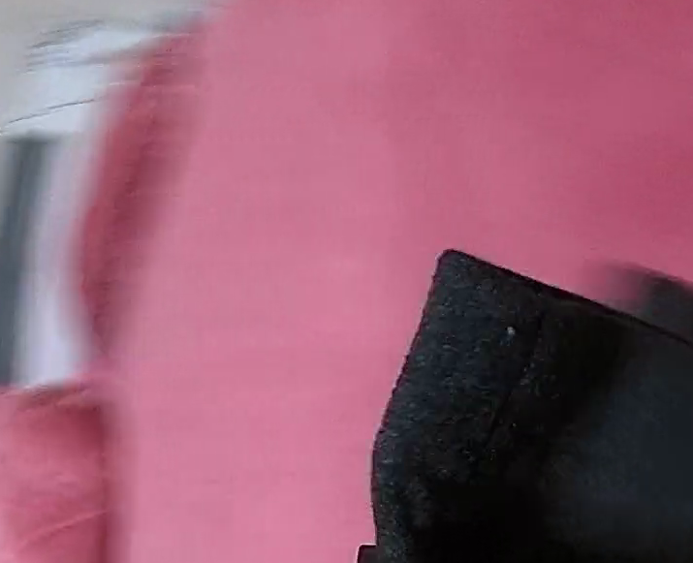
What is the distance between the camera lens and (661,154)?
21.0 cm

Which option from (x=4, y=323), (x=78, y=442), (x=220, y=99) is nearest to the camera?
(x=220, y=99)

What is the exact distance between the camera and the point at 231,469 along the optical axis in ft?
1.778

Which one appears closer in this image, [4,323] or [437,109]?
[437,109]

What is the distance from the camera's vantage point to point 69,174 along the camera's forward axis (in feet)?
6.162

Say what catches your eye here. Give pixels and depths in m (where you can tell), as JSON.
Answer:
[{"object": "black garment", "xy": [663, 461]}, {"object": "pink bed", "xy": [566, 94], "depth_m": 0.258}]

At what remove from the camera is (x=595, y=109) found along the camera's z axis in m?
0.242

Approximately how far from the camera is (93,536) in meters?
1.026

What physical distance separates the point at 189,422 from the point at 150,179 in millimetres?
607

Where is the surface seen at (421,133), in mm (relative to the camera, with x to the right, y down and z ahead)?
(43, -91, 354)

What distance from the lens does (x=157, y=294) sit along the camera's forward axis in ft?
3.049

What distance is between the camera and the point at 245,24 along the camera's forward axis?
78.3 centimetres

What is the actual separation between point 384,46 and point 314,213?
0.455 ft

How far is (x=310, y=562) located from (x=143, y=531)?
56.3cm

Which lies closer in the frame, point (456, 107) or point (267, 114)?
point (456, 107)

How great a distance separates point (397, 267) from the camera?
1.173 feet

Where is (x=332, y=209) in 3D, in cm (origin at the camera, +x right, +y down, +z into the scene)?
(-1.0, -5.2, 43.6)

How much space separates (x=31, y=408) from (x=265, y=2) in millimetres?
929
